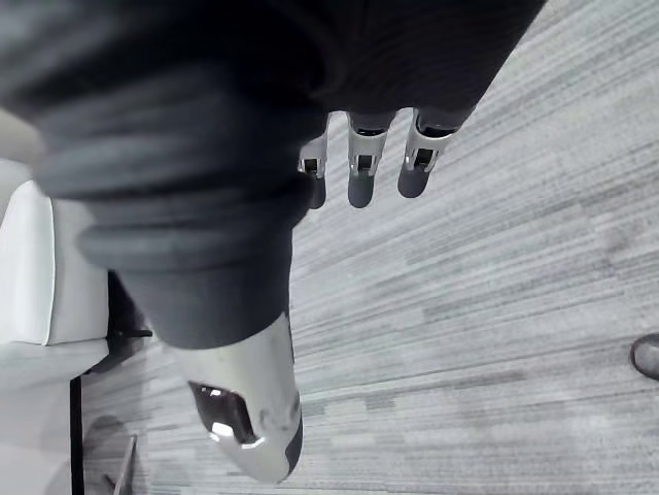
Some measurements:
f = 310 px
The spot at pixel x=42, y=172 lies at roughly 42 mm from the camera.
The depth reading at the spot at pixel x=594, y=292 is 446 mm.
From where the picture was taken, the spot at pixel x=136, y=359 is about 1316 mm away.
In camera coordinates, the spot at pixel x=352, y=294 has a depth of 697 mm.
